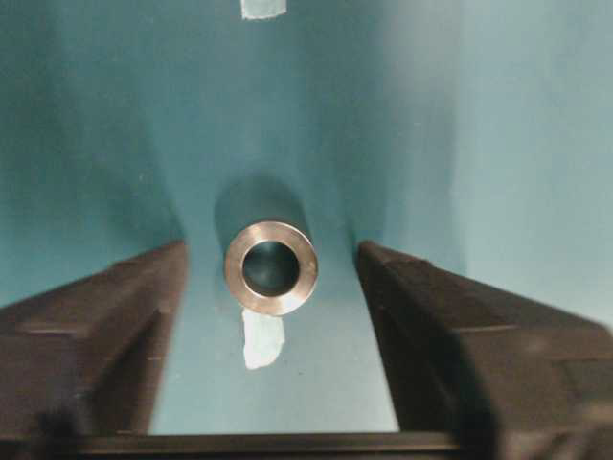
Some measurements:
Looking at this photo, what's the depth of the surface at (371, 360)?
about 17.4cm
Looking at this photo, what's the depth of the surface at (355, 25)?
about 16.2cm
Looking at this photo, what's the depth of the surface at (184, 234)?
about 16.8cm
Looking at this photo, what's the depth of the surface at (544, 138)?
about 16.7cm
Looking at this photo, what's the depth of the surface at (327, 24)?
about 16.2cm
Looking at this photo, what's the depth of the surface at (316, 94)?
about 16.4cm
